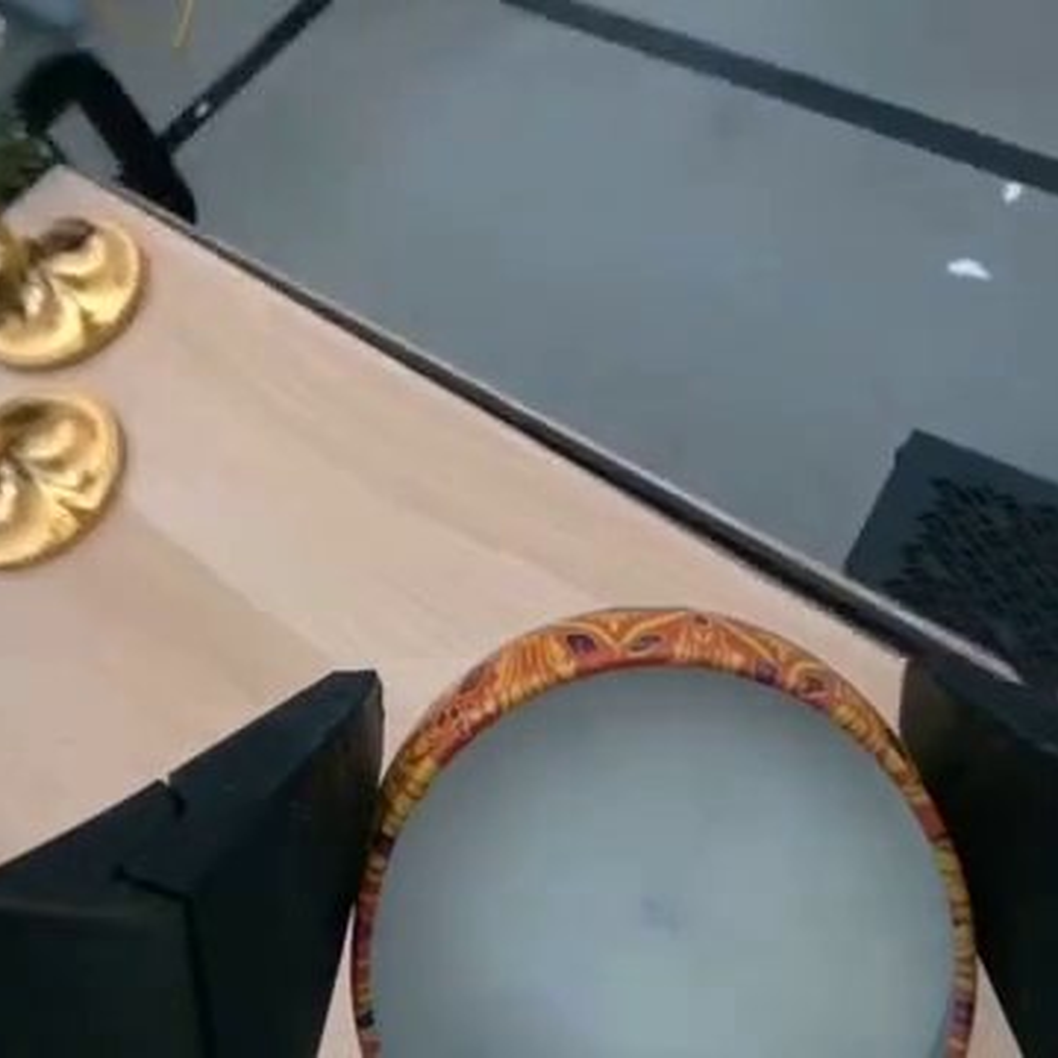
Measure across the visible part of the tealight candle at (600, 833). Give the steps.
Physical span ≈ 5.4 cm
Opposite edges: (374, 833), (944, 833)
Span in pixels = 944 − 374 = 570 px
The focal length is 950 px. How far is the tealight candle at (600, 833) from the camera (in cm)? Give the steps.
Distance = focal length × physical span / span in pixels = 950 × 5.4 / 570 = 9.0 cm
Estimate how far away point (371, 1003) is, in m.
0.090
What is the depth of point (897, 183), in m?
1.537
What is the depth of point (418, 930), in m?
0.091
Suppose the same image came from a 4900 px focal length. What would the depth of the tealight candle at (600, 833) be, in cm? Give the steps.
Distance = focal length × physical span / span in pixels = 4900 × 5.4 / 570 = 46.4 cm
